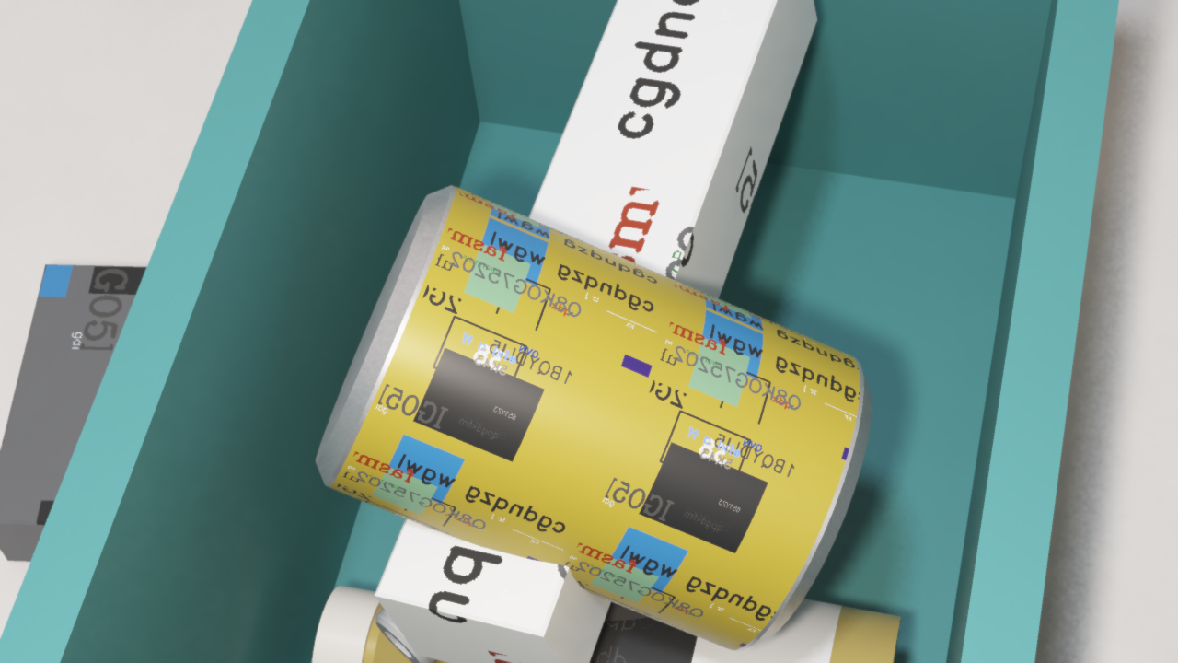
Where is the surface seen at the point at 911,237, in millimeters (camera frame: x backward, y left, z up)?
(-667, -100, 29)

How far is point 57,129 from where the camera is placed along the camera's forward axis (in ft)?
2.35

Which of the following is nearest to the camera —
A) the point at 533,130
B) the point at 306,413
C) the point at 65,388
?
the point at 306,413

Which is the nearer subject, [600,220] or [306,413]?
[600,220]

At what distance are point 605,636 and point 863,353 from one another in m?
0.15

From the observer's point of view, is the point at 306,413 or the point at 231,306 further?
the point at 306,413

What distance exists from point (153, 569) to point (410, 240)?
91mm

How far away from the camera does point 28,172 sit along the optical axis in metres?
0.71

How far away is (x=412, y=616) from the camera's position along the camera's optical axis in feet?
1.61

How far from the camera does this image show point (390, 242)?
0.62m

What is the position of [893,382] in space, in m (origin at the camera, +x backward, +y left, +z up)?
(-0.640, -0.090, -0.015)

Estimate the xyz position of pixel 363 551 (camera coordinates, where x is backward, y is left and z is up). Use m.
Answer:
(-0.622, 0.065, -0.063)

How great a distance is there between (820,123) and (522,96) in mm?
95

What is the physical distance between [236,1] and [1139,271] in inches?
12.37

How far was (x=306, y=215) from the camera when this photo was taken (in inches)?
21.12

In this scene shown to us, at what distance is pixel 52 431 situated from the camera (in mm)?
623

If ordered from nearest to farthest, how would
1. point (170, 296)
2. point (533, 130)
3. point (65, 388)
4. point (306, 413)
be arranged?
1. point (170, 296)
2. point (306, 413)
3. point (65, 388)
4. point (533, 130)

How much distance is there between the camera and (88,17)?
0.74m

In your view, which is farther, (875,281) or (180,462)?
(875,281)

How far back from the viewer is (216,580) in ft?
1.68

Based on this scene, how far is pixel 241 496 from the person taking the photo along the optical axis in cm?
52.1

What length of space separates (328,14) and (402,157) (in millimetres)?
92

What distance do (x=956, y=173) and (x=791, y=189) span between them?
5.2cm
